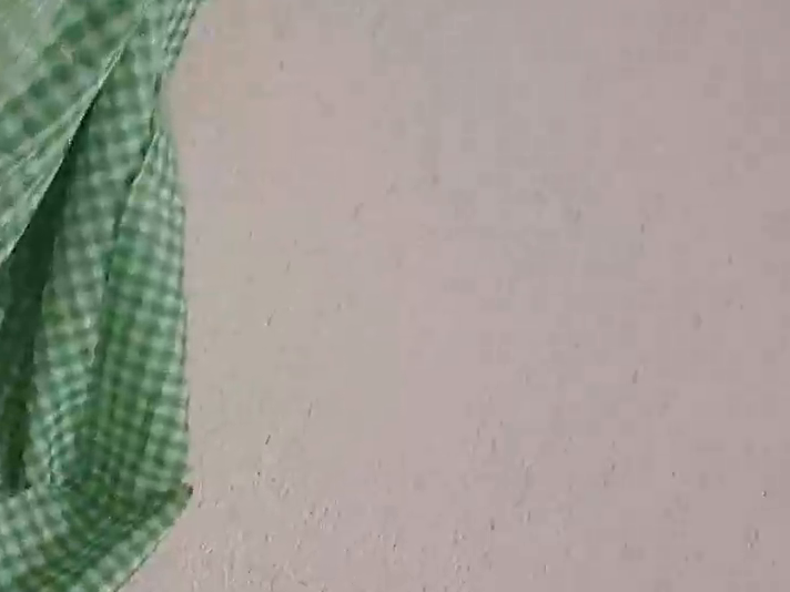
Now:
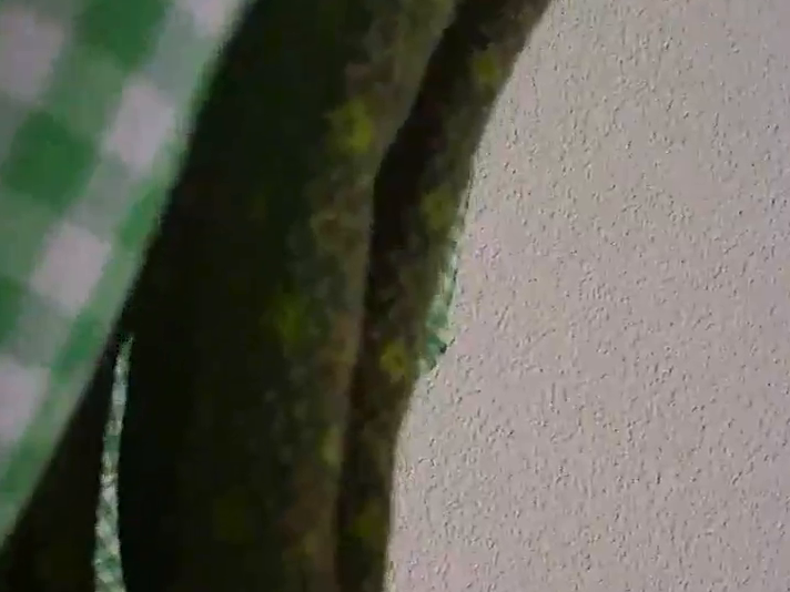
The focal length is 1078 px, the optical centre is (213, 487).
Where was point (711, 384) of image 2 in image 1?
[523, 428]
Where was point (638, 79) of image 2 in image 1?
[394, 164]
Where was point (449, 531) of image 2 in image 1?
out of view
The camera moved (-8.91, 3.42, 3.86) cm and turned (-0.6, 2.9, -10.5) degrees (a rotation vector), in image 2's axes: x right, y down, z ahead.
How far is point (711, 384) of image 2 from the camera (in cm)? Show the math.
In image 1: (523, 428)
Lens distortion: too large to triangulate
Depth by eye ≈ 42.5 cm
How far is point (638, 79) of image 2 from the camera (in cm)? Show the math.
In image 1: (394, 164)
Lens distortion: too large to triangulate
Depth by eye ≈ 40.5 cm
